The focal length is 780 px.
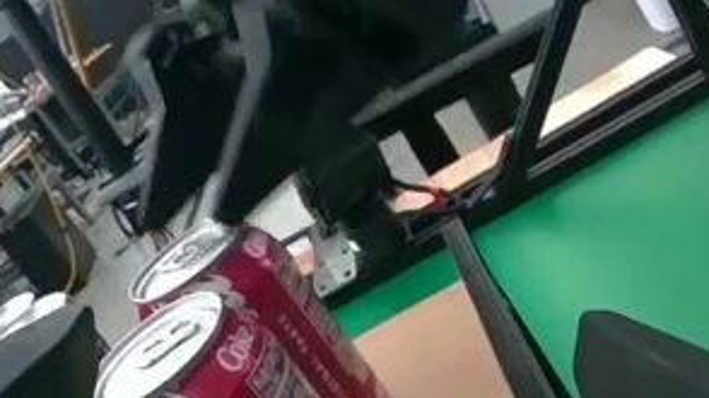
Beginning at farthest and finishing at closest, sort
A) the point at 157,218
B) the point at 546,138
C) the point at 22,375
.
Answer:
the point at 546,138
the point at 157,218
the point at 22,375

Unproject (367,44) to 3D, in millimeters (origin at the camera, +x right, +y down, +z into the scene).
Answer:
(3, -51, 260)

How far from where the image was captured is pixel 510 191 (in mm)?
781

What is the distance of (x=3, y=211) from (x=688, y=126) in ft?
14.975

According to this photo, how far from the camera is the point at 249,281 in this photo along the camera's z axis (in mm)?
287

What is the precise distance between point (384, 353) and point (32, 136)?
492.5cm

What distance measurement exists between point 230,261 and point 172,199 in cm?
6.3

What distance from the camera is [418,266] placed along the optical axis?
78.8 centimetres

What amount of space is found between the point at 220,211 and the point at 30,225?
181.95 inches

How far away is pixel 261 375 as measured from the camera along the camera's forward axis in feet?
0.769

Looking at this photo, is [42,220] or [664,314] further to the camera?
[42,220]

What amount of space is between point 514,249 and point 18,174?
4650 millimetres

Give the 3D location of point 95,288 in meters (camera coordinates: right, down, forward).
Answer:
(-1.476, 0.507, 4.292)

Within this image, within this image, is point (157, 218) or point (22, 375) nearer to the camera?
point (22, 375)

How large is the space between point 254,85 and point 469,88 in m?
0.829

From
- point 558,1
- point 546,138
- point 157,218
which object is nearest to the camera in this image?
point 157,218

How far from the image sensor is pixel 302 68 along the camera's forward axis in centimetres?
26.7

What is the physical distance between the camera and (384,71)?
0.866 ft

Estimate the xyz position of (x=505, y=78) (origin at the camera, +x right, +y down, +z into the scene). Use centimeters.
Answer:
(19.4, -15.8, 105.7)

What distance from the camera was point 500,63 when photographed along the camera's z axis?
1045mm

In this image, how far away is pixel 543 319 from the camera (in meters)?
0.616

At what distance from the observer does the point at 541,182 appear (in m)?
0.779
